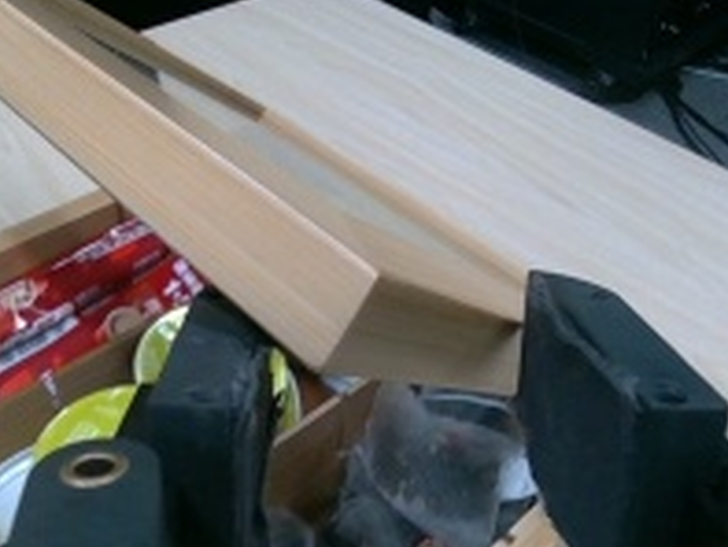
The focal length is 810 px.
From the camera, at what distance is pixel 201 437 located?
0.237ft

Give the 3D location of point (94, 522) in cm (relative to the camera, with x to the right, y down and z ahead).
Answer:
(-2.1, 1.9, 6.1)

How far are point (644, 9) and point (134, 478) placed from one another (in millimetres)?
1826

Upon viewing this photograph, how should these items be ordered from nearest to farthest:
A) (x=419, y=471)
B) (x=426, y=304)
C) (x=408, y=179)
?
(x=426, y=304), (x=419, y=471), (x=408, y=179)

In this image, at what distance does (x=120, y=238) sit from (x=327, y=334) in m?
0.244

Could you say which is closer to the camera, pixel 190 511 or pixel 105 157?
pixel 190 511

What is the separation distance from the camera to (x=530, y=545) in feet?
0.755

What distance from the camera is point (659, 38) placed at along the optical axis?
1823mm

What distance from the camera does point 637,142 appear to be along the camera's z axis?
0.547 metres

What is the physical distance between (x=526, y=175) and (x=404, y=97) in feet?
0.365

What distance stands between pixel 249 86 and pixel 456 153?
15.4cm

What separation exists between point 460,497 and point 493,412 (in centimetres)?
3.6

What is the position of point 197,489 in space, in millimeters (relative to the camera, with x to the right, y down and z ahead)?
(-15, 20, 73)

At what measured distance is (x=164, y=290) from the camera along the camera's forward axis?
11.62 inches

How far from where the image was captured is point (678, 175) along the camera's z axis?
520 millimetres

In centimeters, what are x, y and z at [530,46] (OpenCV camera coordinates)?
(38.5, -53.0, 189.6)

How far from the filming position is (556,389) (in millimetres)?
89

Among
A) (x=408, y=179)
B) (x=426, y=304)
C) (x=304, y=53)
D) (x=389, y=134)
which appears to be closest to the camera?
(x=426, y=304)

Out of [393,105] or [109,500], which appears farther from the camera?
[393,105]

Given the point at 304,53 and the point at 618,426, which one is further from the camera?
the point at 304,53

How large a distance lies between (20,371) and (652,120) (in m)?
1.772

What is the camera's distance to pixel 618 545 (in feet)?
0.251

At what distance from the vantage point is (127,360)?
278mm
